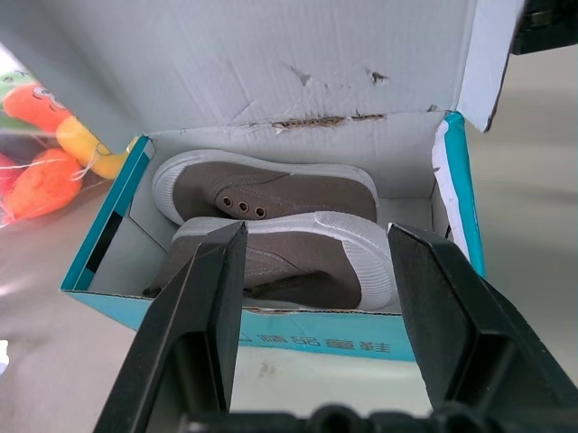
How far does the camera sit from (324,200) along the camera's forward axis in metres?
0.214

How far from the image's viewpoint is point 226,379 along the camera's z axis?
6.9 centimetres

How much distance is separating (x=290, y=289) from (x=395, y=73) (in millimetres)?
126

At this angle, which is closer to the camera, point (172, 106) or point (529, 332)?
point (529, 332)

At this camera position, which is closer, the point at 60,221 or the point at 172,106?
the point at 172,106

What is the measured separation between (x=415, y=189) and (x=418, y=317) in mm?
186

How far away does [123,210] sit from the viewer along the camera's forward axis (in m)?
0.232

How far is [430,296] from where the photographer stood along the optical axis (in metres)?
0.075

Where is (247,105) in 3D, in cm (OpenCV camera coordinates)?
(-2.4, -6.9, 21.7)

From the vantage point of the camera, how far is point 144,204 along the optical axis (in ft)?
0.821

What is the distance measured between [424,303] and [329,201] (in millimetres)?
138

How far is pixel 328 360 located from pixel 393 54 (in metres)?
0.174

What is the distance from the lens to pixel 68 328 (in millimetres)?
281

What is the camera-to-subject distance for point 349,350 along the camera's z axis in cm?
20.1

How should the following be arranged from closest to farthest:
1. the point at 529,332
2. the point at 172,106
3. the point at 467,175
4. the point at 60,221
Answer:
the point at 529,332
the point at 467,175
the point at 172,106
the point at 60,221

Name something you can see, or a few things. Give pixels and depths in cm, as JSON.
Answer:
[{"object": "shoebox", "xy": [272, 336], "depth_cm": 20.4}]

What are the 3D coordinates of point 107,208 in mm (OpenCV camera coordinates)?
(-113, -6, 223)

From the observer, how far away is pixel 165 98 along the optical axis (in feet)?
0.727
